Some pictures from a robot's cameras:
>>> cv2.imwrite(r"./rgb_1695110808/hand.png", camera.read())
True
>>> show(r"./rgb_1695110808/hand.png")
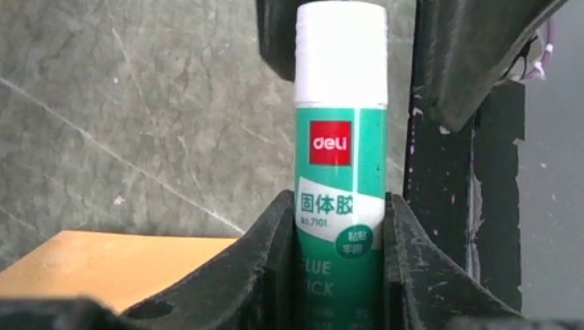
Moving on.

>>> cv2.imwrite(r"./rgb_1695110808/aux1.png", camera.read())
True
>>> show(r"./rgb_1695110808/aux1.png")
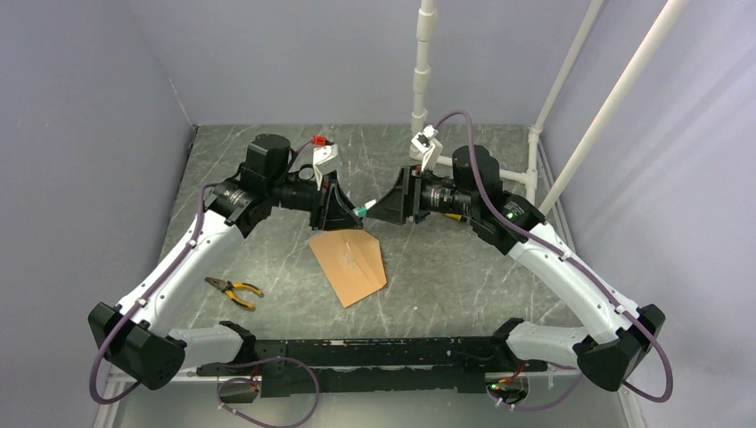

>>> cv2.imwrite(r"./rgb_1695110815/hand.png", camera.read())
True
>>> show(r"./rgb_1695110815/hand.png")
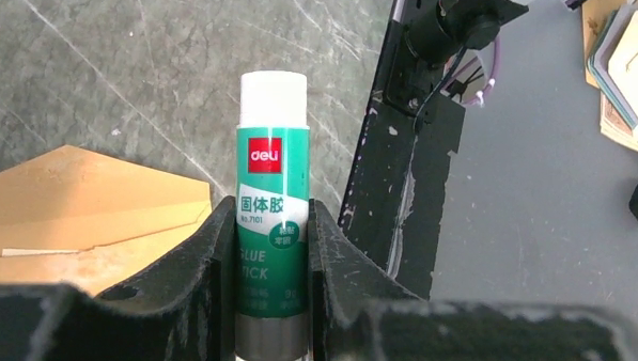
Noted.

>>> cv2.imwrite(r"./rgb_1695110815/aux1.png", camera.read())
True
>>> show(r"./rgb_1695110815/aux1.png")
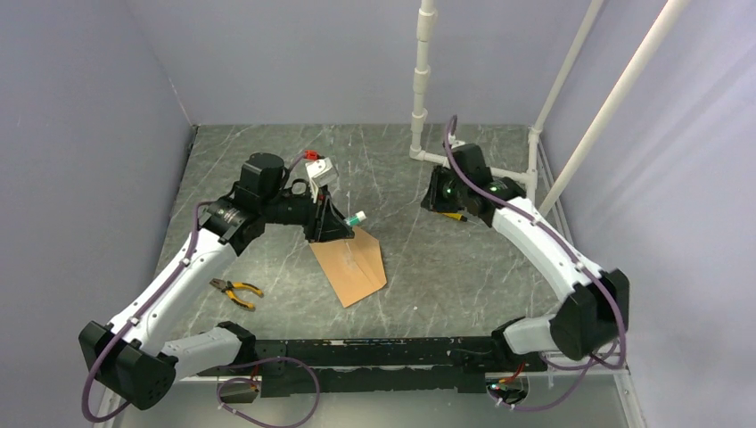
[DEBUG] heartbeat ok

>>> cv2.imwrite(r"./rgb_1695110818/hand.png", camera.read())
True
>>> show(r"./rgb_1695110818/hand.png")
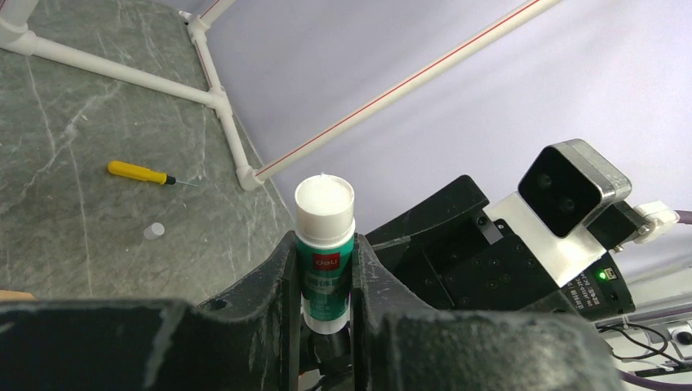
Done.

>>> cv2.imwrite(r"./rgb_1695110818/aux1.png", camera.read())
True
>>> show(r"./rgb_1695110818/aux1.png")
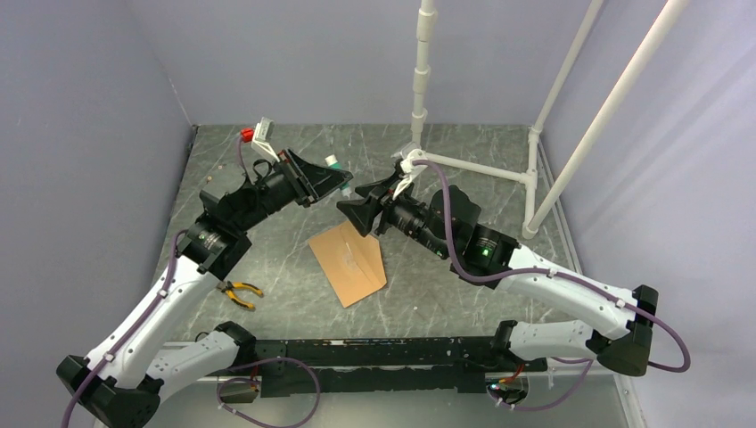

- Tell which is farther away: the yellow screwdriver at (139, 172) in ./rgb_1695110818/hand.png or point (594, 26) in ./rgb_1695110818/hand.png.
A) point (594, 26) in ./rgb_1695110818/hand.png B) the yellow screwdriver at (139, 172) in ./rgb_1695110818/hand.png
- A
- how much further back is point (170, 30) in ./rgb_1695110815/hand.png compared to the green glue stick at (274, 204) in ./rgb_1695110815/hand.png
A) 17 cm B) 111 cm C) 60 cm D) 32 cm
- D
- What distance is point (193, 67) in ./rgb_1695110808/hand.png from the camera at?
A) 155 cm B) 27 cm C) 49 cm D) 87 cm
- C
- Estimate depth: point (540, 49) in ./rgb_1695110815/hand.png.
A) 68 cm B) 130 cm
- A
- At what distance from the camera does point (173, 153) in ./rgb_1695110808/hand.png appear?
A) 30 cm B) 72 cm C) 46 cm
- C
